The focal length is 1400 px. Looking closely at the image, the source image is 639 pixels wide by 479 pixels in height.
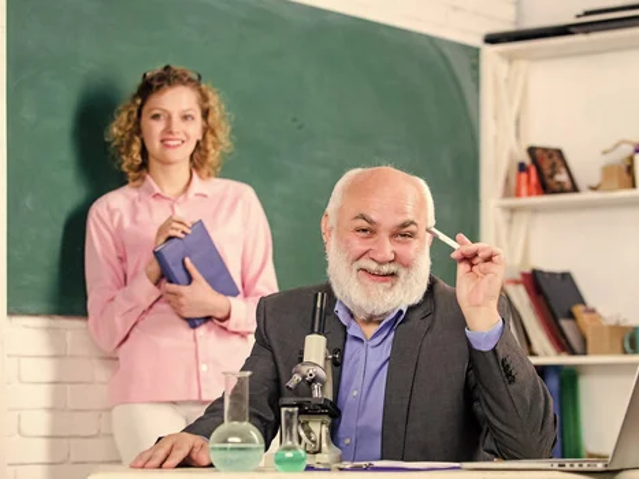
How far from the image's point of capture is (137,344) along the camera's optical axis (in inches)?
188

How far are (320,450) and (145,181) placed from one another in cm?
223

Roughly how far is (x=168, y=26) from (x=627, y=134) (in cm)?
218

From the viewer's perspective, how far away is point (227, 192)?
511cm

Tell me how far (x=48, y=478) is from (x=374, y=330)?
5.58 ft

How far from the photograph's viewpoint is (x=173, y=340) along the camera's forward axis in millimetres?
4796

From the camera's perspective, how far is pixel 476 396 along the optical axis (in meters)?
3.43

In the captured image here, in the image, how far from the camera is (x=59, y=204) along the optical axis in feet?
15.8

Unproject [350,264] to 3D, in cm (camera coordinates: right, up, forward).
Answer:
(8, -7, 362)

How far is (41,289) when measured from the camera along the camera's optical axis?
4776 mm

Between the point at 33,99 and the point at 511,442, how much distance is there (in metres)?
2.33

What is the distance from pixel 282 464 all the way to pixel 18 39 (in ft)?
8.51

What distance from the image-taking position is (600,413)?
6.13m

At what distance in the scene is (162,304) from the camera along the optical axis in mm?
4824

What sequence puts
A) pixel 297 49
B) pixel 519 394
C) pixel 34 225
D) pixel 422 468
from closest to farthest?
pixel 422 468
pixel 519 394
pixel 34 225
pixel 297 49

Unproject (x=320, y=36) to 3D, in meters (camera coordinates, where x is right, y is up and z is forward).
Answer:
(0.01, 0.84, 5.78)

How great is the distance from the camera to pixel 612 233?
20.4 ft

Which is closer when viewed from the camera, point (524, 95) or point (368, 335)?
point (368, 335)

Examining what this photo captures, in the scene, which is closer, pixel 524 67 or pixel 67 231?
pixel 67 231

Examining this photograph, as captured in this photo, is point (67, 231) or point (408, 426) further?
point (67, 231)

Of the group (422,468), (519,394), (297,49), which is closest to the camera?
(422,468)

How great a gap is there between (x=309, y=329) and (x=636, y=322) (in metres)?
2.91

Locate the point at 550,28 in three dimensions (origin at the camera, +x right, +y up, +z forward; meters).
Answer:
(1.02, 0.93, 6.15)
